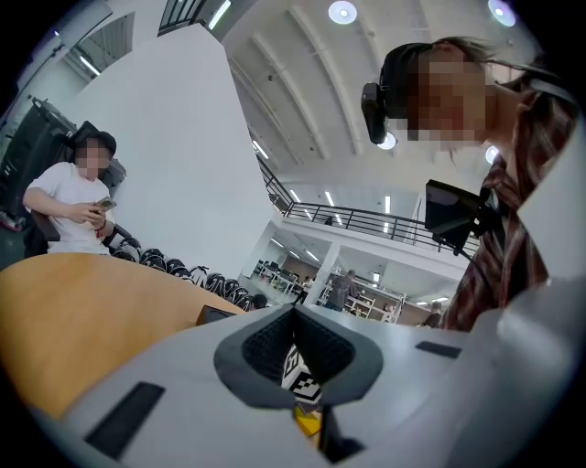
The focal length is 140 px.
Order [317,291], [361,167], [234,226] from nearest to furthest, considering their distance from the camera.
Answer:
[234,226] < [317,291] < [361,167]

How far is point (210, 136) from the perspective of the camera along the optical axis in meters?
1.788

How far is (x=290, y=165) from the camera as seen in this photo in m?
8.330

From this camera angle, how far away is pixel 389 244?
353.9 centimetres

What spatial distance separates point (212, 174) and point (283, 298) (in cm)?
689.7

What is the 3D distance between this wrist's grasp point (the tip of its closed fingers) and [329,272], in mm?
4305

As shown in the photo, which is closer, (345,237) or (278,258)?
(345,237)

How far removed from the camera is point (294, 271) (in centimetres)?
818.2

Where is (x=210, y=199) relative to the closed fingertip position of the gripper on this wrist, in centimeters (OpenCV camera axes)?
(-139.1, -64.4, 195.2)

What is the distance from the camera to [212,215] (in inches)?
84.79

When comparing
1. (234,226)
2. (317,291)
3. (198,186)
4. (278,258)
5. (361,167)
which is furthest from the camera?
(278,258)

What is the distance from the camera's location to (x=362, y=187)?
6.063 metres

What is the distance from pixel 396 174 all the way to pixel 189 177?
699.1 cm

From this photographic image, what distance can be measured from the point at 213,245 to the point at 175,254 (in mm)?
666

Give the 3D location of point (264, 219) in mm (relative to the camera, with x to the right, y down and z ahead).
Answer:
(-680, -357, 3163)

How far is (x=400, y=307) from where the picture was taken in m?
2.858

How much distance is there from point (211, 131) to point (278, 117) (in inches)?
223.22

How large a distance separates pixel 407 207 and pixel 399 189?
4.121ft

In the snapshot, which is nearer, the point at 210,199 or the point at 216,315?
the point at 216,315

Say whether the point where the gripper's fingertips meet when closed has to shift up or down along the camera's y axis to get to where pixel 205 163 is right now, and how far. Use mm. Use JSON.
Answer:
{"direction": "up", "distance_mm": 1214}

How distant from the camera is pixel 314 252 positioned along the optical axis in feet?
24.915

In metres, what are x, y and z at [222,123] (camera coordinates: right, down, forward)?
(-1.233, -1.959, 1.880)

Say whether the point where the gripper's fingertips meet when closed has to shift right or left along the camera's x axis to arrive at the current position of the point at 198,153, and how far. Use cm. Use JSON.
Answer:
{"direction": "left", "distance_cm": 149.4}

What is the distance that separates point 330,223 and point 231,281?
16.474 ft

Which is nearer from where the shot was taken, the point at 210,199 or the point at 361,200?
the point at 210,199

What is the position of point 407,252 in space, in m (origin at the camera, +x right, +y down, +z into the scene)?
(3.211, 0.497, 3.216)

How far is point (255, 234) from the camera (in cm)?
304.5
